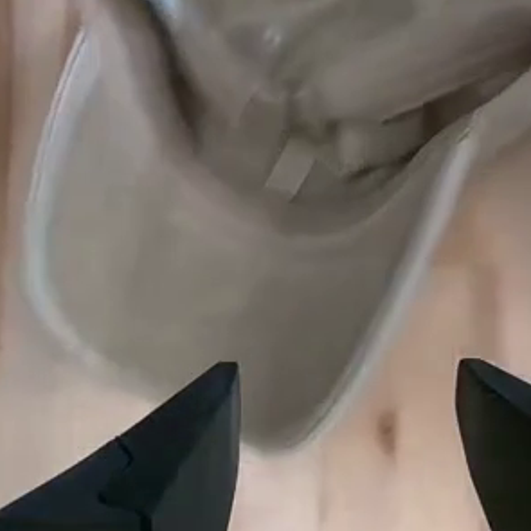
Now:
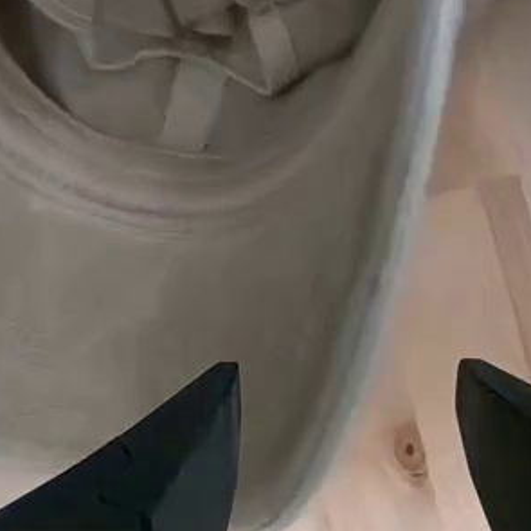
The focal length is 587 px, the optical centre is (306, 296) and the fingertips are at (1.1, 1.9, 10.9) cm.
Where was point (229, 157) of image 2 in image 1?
[308, 209]
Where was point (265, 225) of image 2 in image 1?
[325, 263]
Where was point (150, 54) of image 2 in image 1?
[269, 138]
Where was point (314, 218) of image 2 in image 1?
[358, 267]
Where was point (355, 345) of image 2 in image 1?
[370, 351]
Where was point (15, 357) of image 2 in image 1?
[142, 318]
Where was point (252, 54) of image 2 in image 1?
[336, 151]
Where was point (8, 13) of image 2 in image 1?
[184, 91]
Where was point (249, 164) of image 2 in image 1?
[320, 221]
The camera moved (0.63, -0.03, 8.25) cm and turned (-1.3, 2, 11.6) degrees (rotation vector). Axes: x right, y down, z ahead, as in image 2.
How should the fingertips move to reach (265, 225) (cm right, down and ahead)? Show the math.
In image 1: (325, 263)
Lens distortion: small
With the camera's turn undone = (325, 263) rotated by (1.3, -2, -11.6) degrees = (296, 249)
Disparity in x = 296 - 265 = 31 px
Pixels from centre = 296 - 306 = -10 px
Depth = (focal length · move right - pixels from centre · move ahead) / disparity = (587 · 0.63 - (-10) · 8.25) / 31 = (369.81 - (-82.5)) / 31 = 452.31 / 31 = 14.6 cm
Right of the camera = (x - centre x) · depth / focal length = (265 - 306) · 14.6 / 587 = -1.0 cm
Down from the camera = (y - centre y) · depth / focal length = (225 - 296) · 14.6 / 587 = -1.8 cm
From the fingertips = (right, down, depth) - fingertips = (-1.0, -1.8, 14.6) - (1.1, 1.9, 10.9) = (-2.1, -3.7, 3.7) cm
Is that point where the fingertips would close? no
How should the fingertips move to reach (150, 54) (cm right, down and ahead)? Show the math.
In image 1: (269, 138)
Lens distortion: small
With the camera's turn undone = (269, 138) rotated by (1.3, -2, -11.6) degrees = (215, 136)
Disparity in y = 136 - 54 = 82 px
Pixels from centre = 136 - 296 = -160 px
Depth = (focal length · move down - pixels from centre · move ahead) / disparity = (587 · (-0.03) - (-160) · 8.25) / 82 = (-17.61 - (-1320)) / 82 = 1302.39 / 82 = 15.9 cm
Right of the camera = (x - centre x) · depth / focal length = (150 - 306) · 15.9 / 587 = -4.2 cm
Down from the camera = (y - centre y) · depth / focal length = (54 - 296) · 15.9 / 587 = -6.6 cm
From the fingertips = (right, down, depth) - fingertips = (-4.2, -6.6, 15.9) - (1.1, 1.9, 10.9) = (-5.3, -8.5, 5.0) cm
Is that point where the fingertips would close? no
